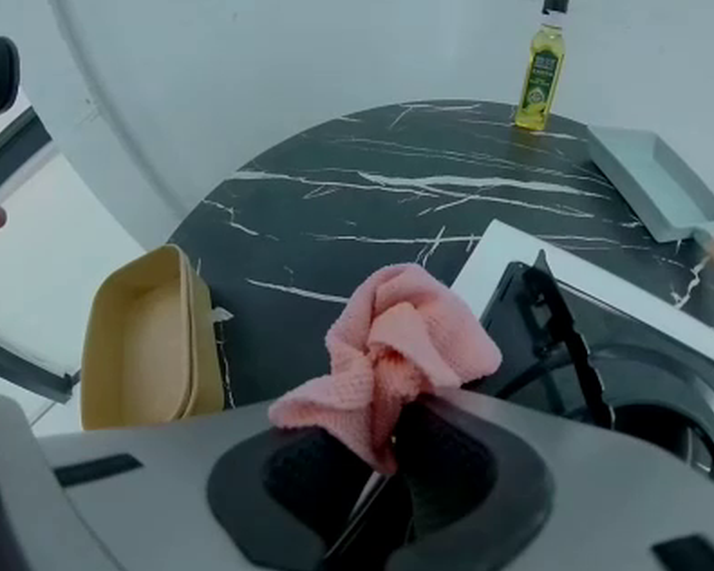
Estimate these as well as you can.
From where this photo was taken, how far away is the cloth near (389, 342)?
97mm
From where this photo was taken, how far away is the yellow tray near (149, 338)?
239mm
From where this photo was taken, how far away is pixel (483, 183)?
288mm
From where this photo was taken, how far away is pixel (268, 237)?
297mm
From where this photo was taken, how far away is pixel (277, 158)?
383mm
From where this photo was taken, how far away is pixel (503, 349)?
115mm
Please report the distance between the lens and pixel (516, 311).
123mm
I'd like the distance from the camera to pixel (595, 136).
255mm
